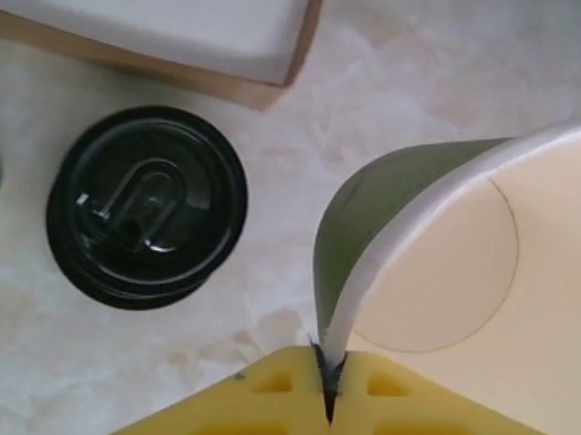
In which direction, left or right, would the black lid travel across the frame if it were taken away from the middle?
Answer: Left
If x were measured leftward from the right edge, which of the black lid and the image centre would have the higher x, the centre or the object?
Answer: The object
